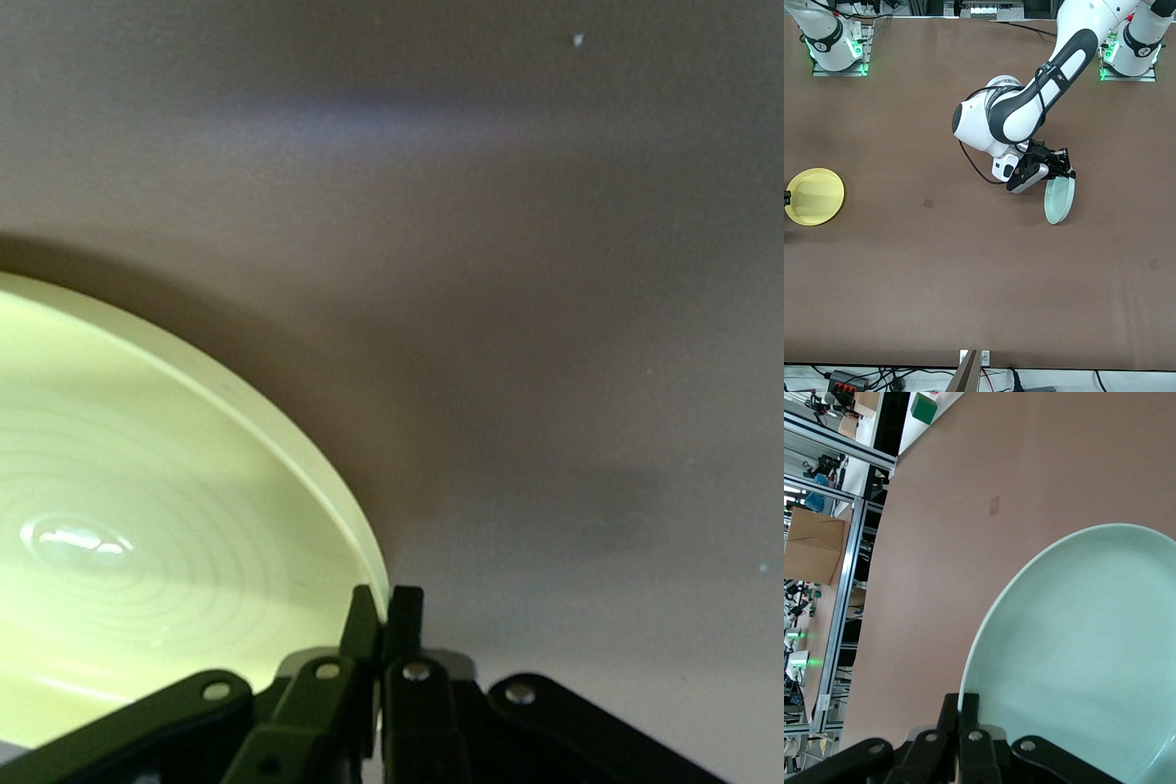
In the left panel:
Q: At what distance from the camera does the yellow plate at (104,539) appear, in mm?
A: Estimated at 176 millimeters.
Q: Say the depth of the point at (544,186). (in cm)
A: About 10.9 centimeters.
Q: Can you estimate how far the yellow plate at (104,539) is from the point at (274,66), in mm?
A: Looks like 132 millimeters.
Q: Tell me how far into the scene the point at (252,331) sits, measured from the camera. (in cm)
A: About 13.4 centimeters from the camera.
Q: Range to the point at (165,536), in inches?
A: Somewhere near 6.7 inches.
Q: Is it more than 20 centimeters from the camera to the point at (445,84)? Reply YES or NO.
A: NO
